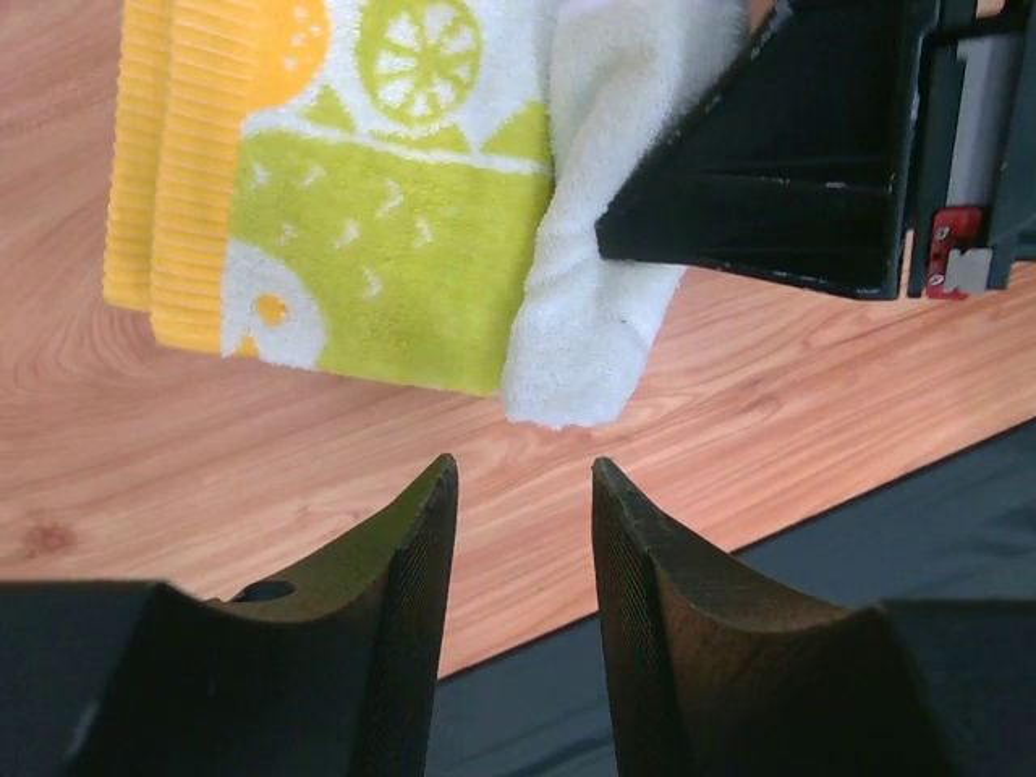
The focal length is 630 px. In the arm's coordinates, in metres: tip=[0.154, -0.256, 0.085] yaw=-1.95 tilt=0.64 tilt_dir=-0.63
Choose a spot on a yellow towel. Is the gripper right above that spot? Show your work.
Yellow towel: pixel (332, 174)
Where the gripper would land: (486, 397)
Offset right in the picture ≈ -0.045 m
Offset up in the picture ≈ 0.072 m
Picture right, in the arm's axes = (cos(yaw), sin(yaw)) = (cos(-1.95), sin(-1.95)) = (-0.370, -0.929)
Picture up, in the arm's axes = (-sin(yaw), cos(yaw)) = (0.929, -0.370)
Move = offset right × picture right + offset up × picture up = -0.045 × (-0.370, -0.929) + 0.072 × (0.929, -0.370) = (0.084, 0.015) m
Target = tip + move = (0.154, -0.256) + (0.084, 0.015) = (0.238, -0.241) m
Length of the move = √(0.084² + 0.015²) = 0.085 m
Lined up (within 0.02 m)? 0.085 ≥ 0.02, so no
